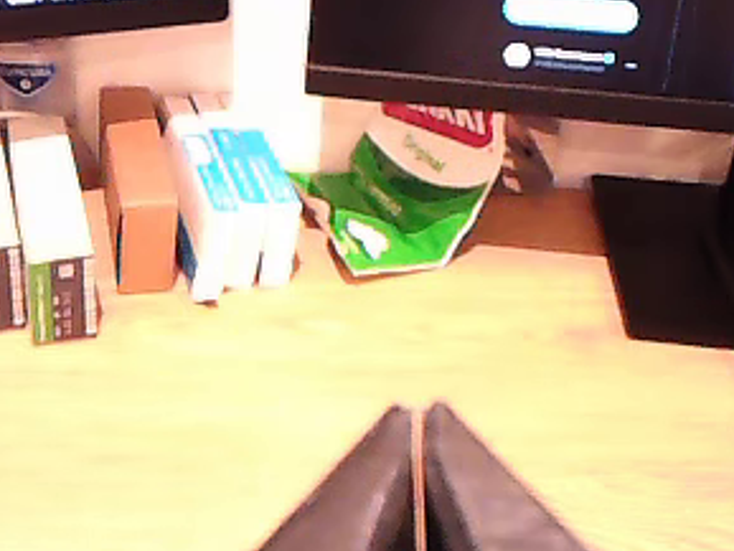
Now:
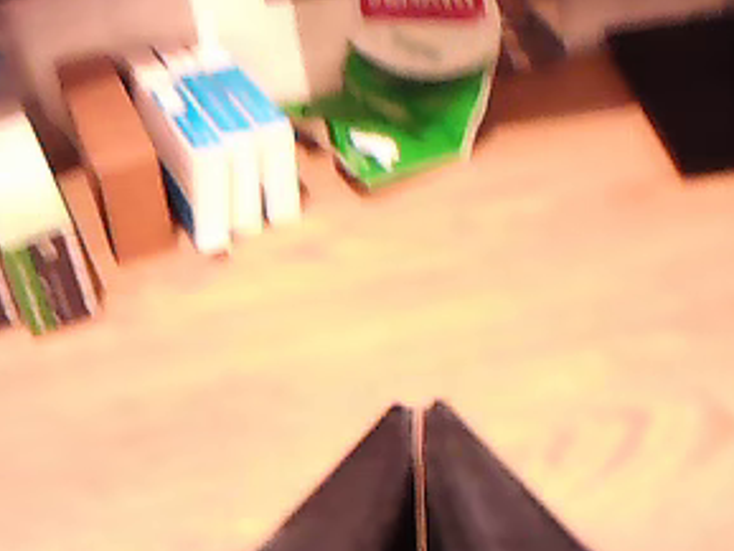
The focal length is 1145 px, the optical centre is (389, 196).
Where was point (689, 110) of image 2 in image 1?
[648, 271]
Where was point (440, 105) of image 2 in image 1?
[432, 212]
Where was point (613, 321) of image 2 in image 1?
[537, 454]
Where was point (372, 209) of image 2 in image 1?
[351, 293]
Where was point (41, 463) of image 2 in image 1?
[22, 463]
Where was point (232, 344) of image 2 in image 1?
[206, 392]
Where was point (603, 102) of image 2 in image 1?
[575, 245]
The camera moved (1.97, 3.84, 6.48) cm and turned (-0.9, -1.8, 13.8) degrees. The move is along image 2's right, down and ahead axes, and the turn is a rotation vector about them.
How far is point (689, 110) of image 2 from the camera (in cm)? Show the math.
Same point in image 1: (648, 271)
Lens distortion: small
With the camera's turn undone = (648, 271) rotated by (0.9, 1.8, -13.8) degrees = (694, 185)
Shift in y = 185 - 110 = 75 px
Pixels from centre = 185 - 196 = -11 px
Depth = (focal length * move down - pixels from centre * move ahead) / shift = (1145 * 3.84 - (-11) * 6.48) / 75 = (4396.8 - (-71.28)) / 75 = 4468.08 / 75 = 59.6 cm
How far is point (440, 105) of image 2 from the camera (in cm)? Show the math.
Same point in image 1: (432, 212)
Lens distortion: small
With the camera's turn undone = (432, 212) rotated by (0.9, 1.8, -13.8) degrees = (468, 179)
Shift in y = 179 - 105 = 74 px
Pixels from centre = 179 - 196 = -17 px
Depth = (focal length * move down - pixels from centre * move ahead) / shift = (1145 * 3.84 - (-17) * 6.48) / 74 = (4396.8 - (-110.16)) / 74 = 4506.96 / 74 = 60.9 cm
